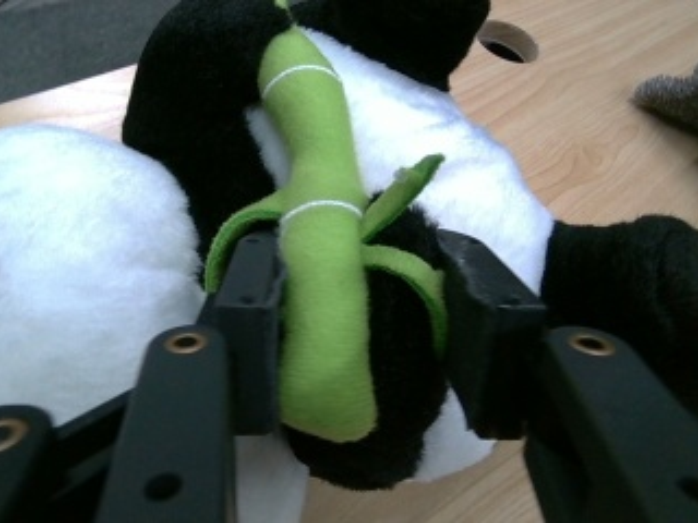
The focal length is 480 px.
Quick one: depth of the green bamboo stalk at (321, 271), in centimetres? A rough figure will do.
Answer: That's 8 cm.
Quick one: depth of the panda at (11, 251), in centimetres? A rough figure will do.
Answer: That's 8 cm.
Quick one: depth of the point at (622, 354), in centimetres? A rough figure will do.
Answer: That's 7 cm.
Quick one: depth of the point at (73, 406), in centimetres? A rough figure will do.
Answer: That's 7 cm.
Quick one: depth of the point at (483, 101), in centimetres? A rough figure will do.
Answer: That's 31 cm.
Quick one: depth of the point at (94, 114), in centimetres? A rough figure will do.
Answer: That's 23 cm.
